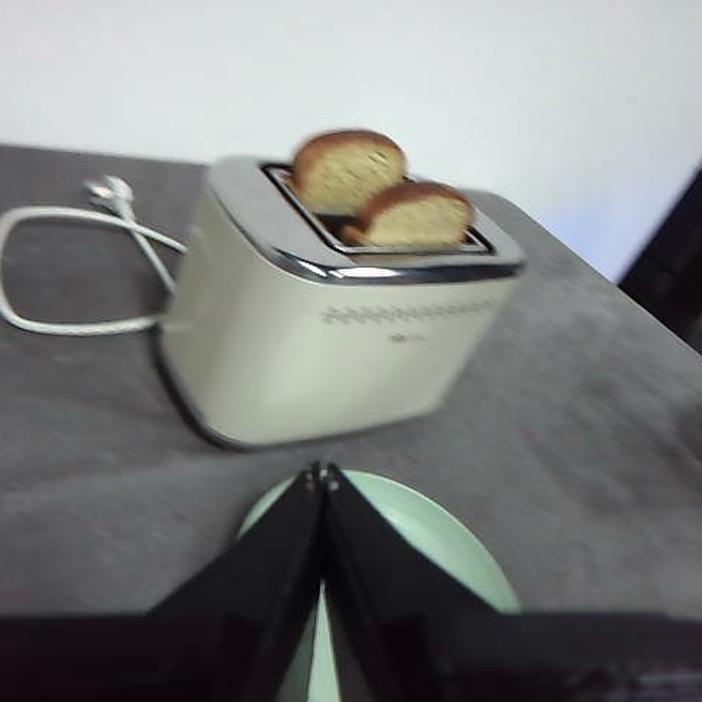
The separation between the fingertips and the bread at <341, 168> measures 39 cm.
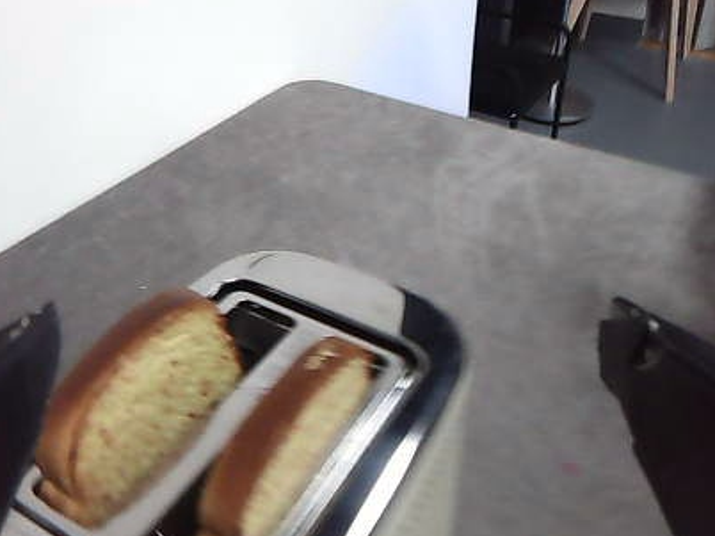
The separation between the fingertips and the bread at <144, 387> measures 24 cm.
